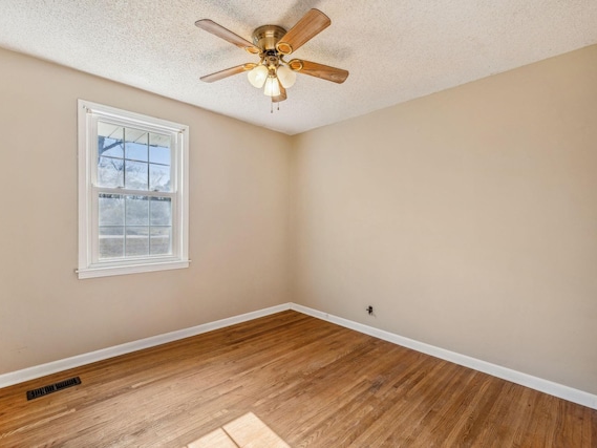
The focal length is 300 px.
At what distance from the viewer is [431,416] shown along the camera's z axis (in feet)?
6.80

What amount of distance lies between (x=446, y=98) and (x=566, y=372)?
8.25ft

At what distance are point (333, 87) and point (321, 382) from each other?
269 cm

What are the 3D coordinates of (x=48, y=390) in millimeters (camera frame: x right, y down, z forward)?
(-1932, 1291, 2271)

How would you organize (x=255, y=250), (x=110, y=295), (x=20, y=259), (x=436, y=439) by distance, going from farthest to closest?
1. (x=255, y=250)
2. (x=110, y=295)
3. (x=20, y=259)
4. (x=436, y=439)

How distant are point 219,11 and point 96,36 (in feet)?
3.27

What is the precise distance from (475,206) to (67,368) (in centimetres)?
393

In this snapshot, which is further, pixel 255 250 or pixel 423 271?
pixel 255 250

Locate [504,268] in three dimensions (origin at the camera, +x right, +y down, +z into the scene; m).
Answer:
(1.76, 0.38, 2.56)

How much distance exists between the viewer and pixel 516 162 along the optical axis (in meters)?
2.48

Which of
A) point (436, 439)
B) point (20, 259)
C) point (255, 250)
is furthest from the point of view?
point (255, 250)

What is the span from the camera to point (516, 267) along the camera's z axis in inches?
98.1

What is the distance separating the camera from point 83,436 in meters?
1.82

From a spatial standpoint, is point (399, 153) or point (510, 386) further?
point (399, 153)

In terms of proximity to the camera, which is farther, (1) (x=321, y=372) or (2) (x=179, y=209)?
(2) (x=179, y=209)

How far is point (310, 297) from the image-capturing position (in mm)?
4247

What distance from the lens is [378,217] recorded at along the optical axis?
3456mm

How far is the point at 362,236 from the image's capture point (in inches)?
142

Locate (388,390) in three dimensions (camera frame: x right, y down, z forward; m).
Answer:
(0.72, 1.33, 2.36)

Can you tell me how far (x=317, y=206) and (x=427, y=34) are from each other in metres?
2.41

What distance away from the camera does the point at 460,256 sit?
282 cm

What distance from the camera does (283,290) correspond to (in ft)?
14.6

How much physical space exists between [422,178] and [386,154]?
0.52 m
